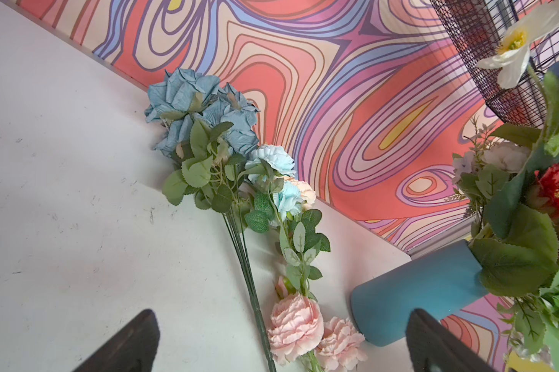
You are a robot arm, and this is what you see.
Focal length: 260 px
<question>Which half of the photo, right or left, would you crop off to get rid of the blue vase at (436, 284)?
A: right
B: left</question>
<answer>A</answer>
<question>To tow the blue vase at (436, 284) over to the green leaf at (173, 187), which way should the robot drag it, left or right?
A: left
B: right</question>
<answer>A</answer>
